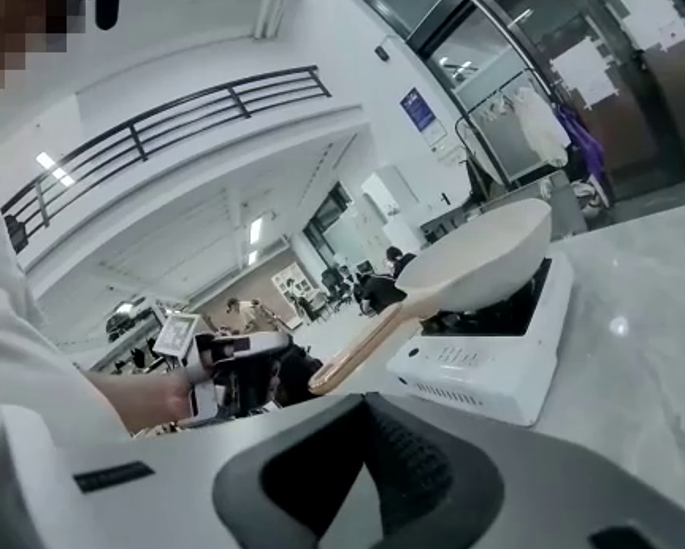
Which one is farther, camera-wise: point x=179, y=249 or point x=457, y=365?
Point x=179, y=249.
How far is point x=479, y=91 located from point x=262, y=283?
Around 5.17 m.
How far away from the viewer does point x=241, y=205 sit?
Around 3.81 m.
Pick the farther one: point x=479, y=91 or point x=376, y=270.
Point x=376, y=270.
Which one is deeper in the image, point x=539, y=410 or point x=262, y=283?
Point x=262, y=283.
Distance between point x=539, y=410 and point x=179, y=249 please
Around 4.56 m.
What is the true 3D distance from point x=376, y=270 to point x=241, y=205?
Around 2.56 m.
